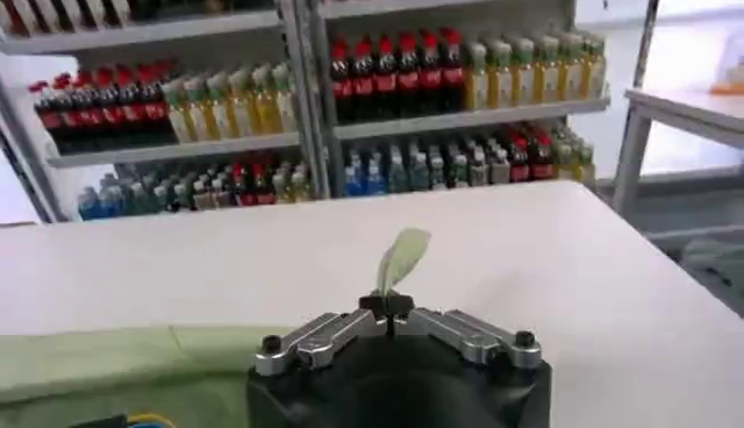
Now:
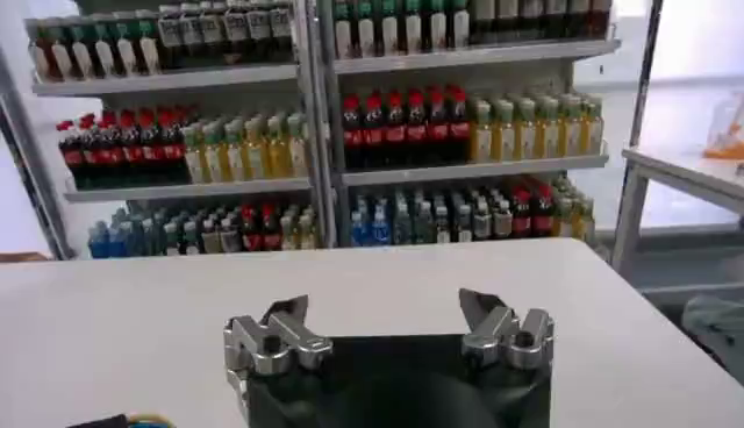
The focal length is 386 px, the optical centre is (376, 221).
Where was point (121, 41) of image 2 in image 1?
out of view
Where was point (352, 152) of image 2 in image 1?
[343, 104]
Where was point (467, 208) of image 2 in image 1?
[464, 159]
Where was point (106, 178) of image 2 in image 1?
[88, 141]
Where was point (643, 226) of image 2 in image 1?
[643, 171]
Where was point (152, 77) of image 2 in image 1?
[125, 29]
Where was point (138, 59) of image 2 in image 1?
[108, 10]
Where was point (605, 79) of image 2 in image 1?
[609, 15]
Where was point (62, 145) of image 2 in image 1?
[38, 108]
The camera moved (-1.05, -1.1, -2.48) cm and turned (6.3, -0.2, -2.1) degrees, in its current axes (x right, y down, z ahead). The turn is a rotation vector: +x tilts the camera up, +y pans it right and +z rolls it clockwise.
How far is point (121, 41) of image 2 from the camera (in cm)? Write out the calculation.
Same point in image 1: out of view, so can't triangulate
Depth by eye ≈ 120.7 cm
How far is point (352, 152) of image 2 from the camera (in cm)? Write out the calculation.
Same point in image 1: (343, 104)
Lens distortion: small
Without the rotation = (343, 104) rotated by (-6.3, 0.2, 2.1) degrees = (349, 148)
Disparity in y = 148 − 152 = -4 px, too small to triangulate
Depth by eye ≈ 129.4 cm
